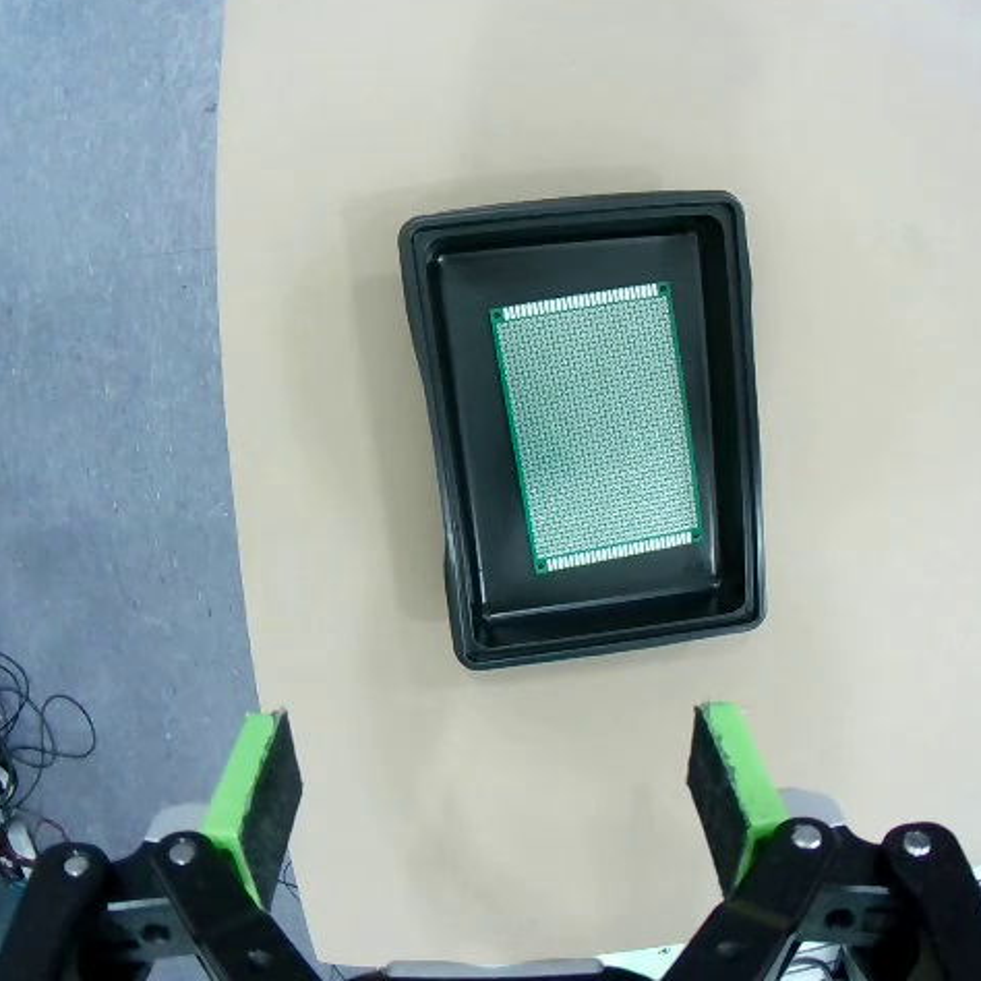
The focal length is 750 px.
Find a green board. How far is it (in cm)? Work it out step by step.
Position in the image: (586, 361)
Edge pixels: (579, 295), (623, 554)
Apparent span = sqrt((623 - 579)^2 + (554 - 295)^2) = 263 px
True span: about 11.8 cm
Distance = focal length * true span / apparent span = 750 * 11.8 / 263 = 33.7 cm
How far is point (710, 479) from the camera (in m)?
0.331
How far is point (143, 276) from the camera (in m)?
1.119
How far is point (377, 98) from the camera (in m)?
0.292
